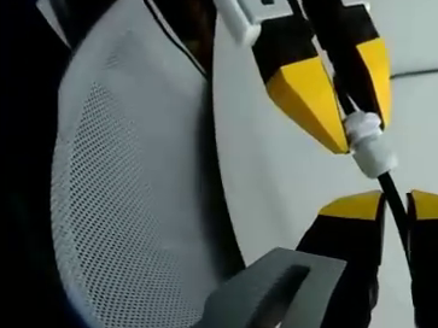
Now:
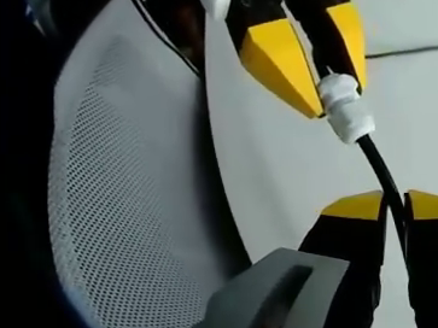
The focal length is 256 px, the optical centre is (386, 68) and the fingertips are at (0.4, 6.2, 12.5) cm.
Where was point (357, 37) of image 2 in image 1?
[384, 74]
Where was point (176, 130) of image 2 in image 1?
[179, 129]
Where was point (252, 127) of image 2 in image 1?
[257, 134]
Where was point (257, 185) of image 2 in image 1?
[257, 191]
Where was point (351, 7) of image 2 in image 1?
[380, 43]
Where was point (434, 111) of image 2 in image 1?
out of view
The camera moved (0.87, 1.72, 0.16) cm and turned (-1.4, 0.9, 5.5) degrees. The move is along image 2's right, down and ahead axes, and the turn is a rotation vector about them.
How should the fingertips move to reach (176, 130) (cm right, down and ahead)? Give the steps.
Same point in image 1: (179, 129)
Lens distortion: too large to triangulate
Estimated depth: about 21.2 cm
Right of the camera: about -23.9 cm
Down from the camera: about 7.1 cm
Offset = (right, down, depth) - fingertips = (-23.9, 7.1, 21.2) - (0.4, 6.2, 12.5) = (-24.3, 0.9, 8.7) cm
Between the fingers? no
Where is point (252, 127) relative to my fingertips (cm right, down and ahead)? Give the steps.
Same point in image 1: (257, 134)
Lens distortion: too large to triangulate
Estimated depth: about 25.8 cm
Right of the camera: about -15.3 cm
Down from the camera: about 6.7 cm
Offset = (right, down, depth) - fingertips = (-15.3, 6.7, 25.8) - (0.4, 6.2, 12.5) = (-15.7, 0.5, 13.3) cm
Between the fingers? no
